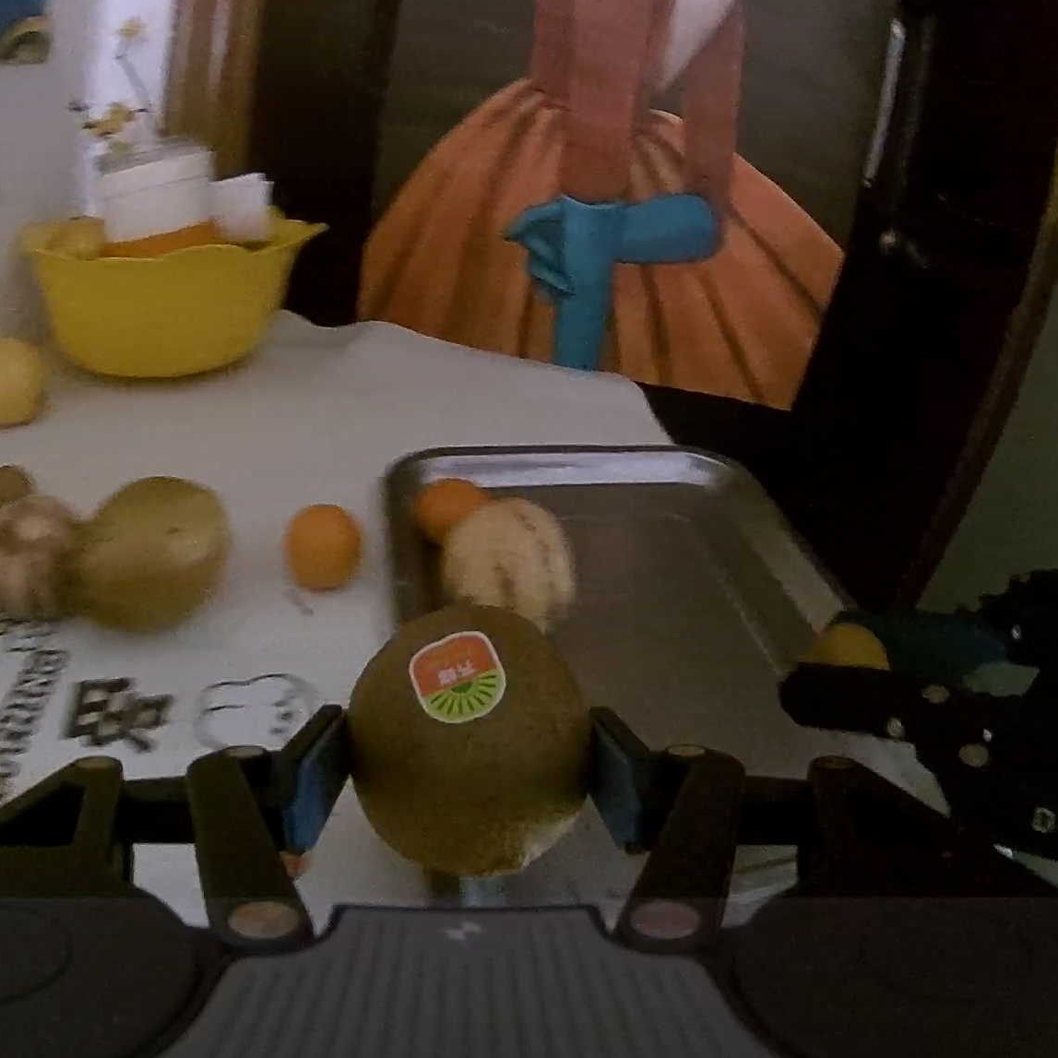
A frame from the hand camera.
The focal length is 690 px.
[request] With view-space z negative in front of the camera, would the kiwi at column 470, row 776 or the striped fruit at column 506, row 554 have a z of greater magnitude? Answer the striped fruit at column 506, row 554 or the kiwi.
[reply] the striped fruit
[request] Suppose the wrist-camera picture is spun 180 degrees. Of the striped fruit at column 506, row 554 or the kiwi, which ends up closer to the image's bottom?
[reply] the striped fruit
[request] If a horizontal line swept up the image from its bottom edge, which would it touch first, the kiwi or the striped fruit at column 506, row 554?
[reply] the kiwi
